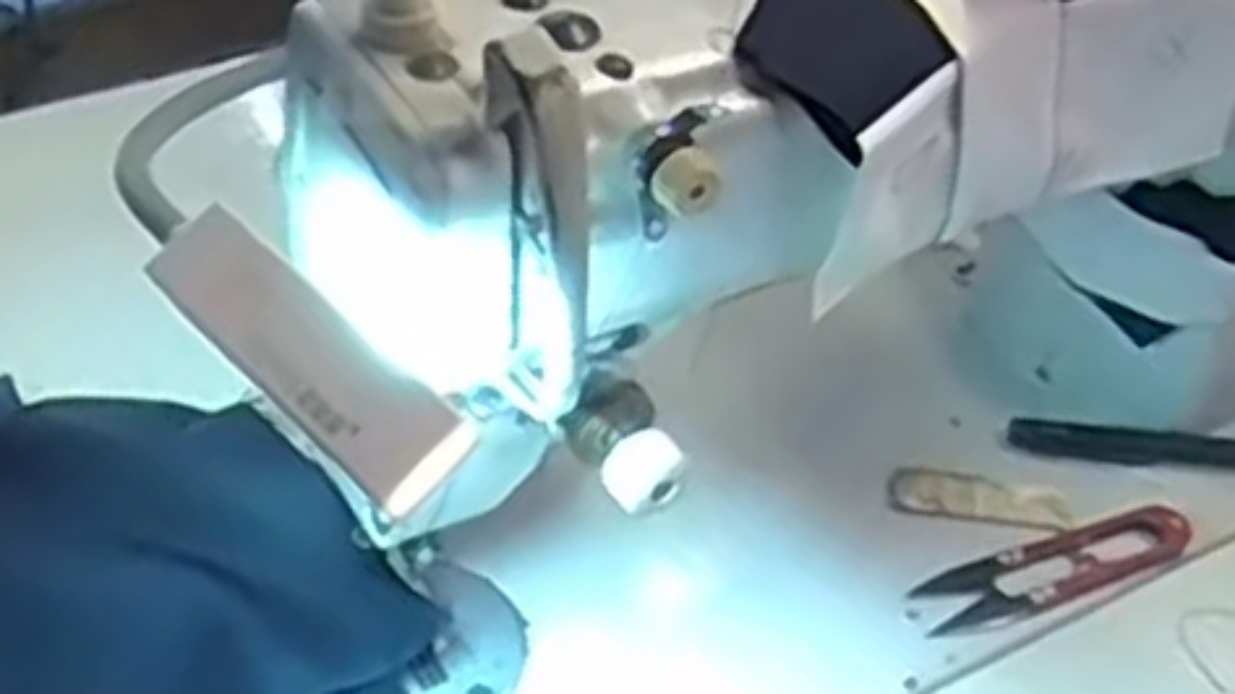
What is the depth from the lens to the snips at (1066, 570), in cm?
54.9
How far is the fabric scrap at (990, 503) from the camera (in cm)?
57.3
